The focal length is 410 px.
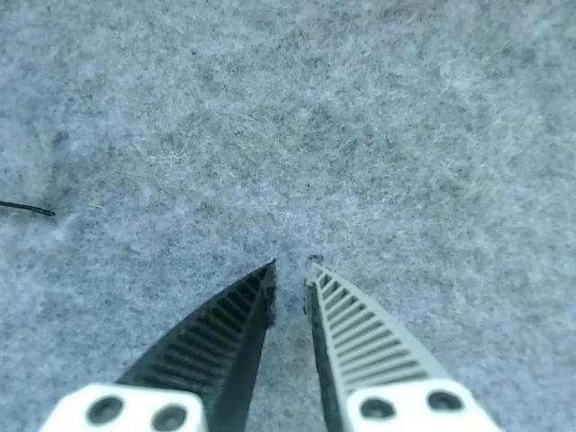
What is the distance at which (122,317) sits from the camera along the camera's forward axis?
14.0cm

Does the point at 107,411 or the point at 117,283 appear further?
the point at 117,283

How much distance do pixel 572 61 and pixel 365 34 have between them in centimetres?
6.5

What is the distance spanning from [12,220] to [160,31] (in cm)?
8.6

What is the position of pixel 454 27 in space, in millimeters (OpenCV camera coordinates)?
(54, -61, 132)

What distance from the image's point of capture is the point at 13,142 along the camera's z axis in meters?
0.15

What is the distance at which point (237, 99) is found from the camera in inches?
5.47

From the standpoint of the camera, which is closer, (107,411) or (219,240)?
(107,411)

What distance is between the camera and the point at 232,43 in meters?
0.14

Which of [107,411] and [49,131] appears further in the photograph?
[49,131]

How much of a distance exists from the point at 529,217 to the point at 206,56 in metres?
0.12

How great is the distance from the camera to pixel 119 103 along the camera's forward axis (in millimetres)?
144

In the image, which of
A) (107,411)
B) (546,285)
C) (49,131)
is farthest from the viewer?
(49,131)

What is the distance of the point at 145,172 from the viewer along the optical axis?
0.14 m

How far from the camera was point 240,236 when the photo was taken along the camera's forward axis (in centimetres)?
13.6

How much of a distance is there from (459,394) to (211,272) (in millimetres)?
86

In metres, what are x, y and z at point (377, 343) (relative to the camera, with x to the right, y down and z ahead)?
(0.021, 0.030, 0.094)

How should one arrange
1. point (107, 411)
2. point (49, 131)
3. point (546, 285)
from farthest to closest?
point (49, 131), point (546, 285), point (107, 411)

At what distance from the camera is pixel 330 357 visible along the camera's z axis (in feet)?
0.30

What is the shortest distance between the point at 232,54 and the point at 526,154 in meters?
0.10

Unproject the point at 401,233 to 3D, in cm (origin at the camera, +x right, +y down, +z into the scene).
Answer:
(3.6, 0.6, 13.0)

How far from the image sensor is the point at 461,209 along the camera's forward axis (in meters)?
0.13

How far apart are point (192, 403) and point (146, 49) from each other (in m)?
0.12
